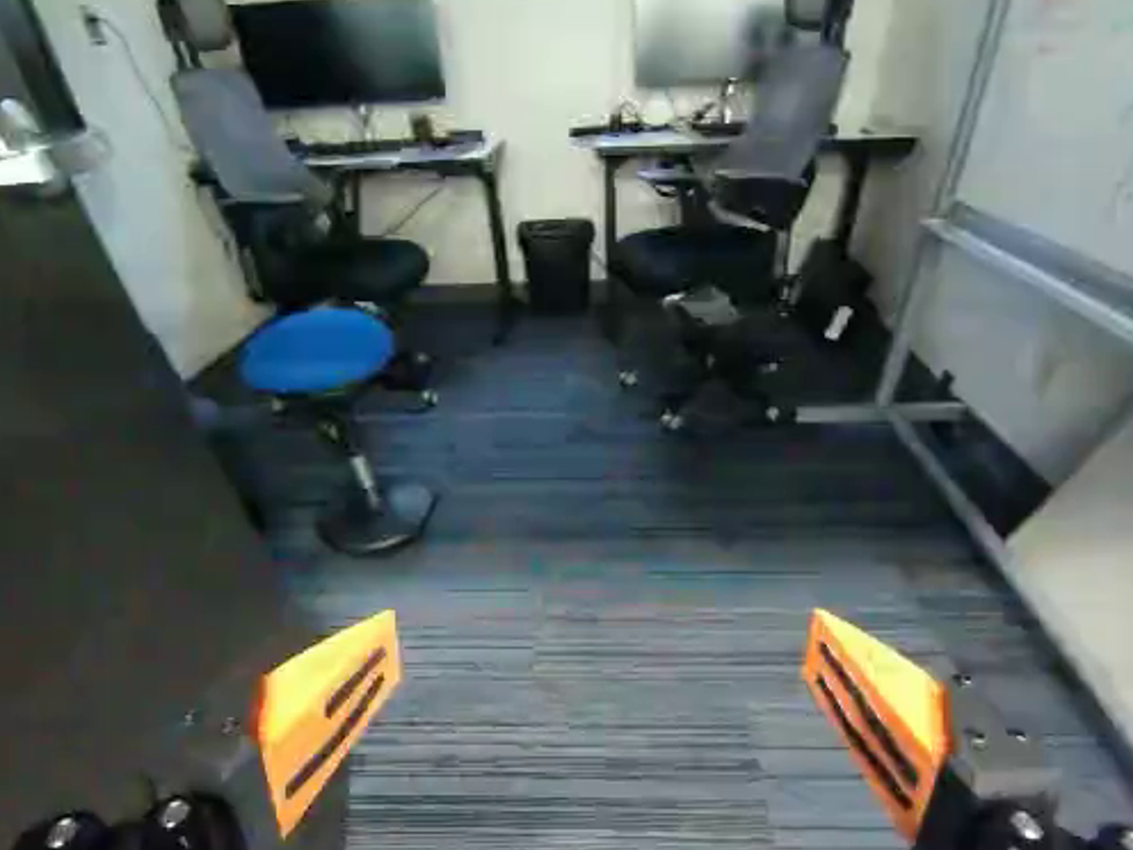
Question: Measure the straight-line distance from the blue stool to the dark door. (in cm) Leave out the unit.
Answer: 83.4

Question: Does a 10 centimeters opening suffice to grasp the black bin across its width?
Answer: nope

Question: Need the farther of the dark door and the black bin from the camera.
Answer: black bin

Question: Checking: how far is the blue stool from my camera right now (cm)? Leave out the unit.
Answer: 118.6

